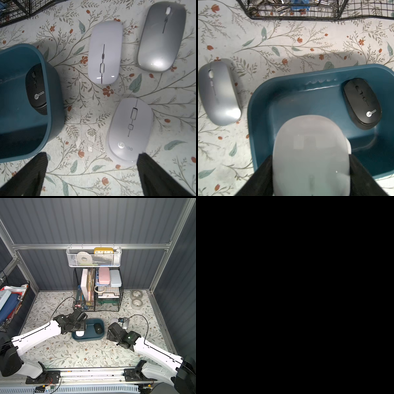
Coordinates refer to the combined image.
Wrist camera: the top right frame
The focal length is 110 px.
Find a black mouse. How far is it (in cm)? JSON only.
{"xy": [362, 103], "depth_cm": 20.7}
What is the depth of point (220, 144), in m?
0.208
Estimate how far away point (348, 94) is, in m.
0.213
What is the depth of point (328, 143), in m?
0.075
